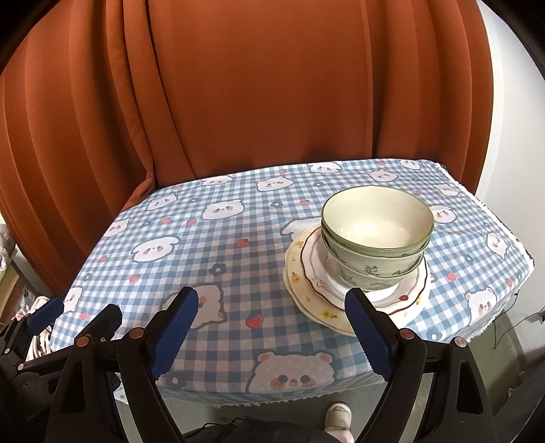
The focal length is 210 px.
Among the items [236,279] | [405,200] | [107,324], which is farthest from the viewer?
[236,279]

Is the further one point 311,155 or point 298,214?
point 311,155

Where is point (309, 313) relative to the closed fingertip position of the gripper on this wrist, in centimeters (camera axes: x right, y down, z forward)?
(4.1, 5.3, 9.1)

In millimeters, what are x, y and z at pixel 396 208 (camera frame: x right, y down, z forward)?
(156, -32, 226)

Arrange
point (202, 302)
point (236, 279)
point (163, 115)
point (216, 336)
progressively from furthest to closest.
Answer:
point (163, 115), point (236, 279), point (202, 302), point (216, 336)

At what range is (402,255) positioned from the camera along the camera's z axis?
0.157 metres

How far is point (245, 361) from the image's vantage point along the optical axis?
21.6 cm

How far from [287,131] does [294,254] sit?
445 millimetres

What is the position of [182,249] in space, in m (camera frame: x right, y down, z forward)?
(-0.172, 0.031, 0.383)

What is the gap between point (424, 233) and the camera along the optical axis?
0.578 ft

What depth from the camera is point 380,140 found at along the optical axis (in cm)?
60.5

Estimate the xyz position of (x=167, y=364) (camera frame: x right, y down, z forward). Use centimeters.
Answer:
(-4.4, 5.5, 6.8)

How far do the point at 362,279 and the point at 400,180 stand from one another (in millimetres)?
509

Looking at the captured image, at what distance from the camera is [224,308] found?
0.911 feet

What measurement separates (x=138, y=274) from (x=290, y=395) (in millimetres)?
332

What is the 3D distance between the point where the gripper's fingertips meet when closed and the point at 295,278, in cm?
13.2

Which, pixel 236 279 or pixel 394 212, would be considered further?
pixel 236 279

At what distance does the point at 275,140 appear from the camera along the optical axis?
59.5cm

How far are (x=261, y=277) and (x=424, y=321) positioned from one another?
0.833ft

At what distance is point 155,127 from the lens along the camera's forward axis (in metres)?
0.483

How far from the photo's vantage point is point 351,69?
43.3 cm

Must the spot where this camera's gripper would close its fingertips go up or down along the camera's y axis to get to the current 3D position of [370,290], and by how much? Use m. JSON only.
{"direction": "down", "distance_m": 0.023}

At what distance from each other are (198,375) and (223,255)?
209 mm

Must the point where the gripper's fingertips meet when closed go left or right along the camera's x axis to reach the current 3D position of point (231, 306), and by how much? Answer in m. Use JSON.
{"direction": "left", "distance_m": 0.057}

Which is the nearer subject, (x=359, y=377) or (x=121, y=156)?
(x=359, y=377)

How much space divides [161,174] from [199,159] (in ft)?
0.456

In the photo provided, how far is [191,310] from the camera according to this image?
0.342 feet
